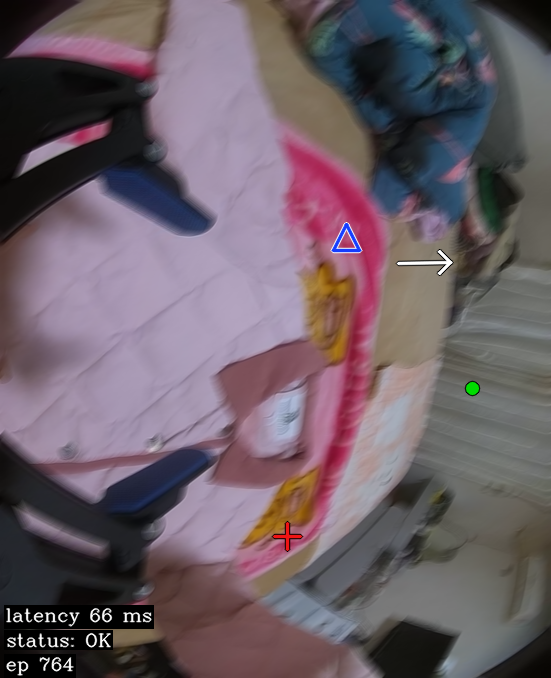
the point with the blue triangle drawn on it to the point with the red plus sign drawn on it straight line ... 67.5 cm
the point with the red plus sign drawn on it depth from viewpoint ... 50.2 cm
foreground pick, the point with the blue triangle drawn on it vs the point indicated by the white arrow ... the point with the blue triangle drawn on it
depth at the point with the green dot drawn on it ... 195.2 cm
